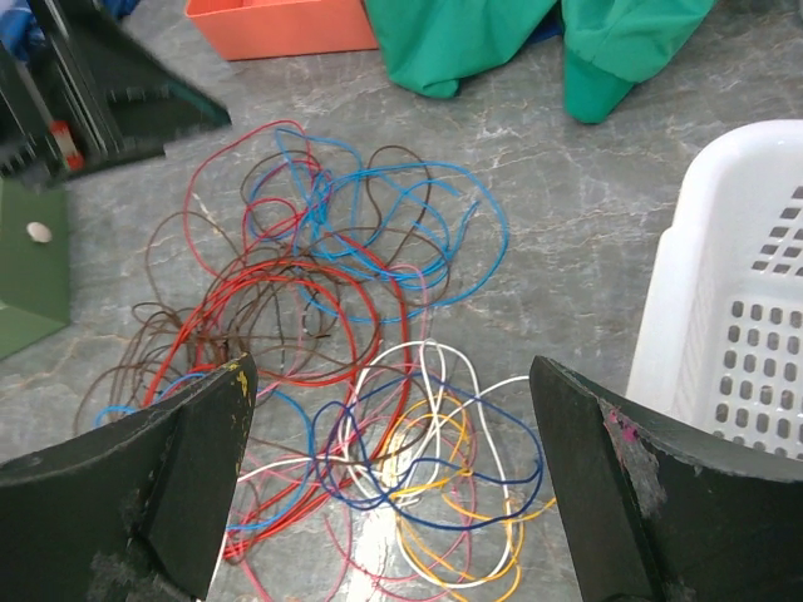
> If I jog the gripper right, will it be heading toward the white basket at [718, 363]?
yes
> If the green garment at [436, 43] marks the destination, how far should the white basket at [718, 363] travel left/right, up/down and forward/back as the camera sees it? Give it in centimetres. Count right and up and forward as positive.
-15.4, 24.1, 10.9
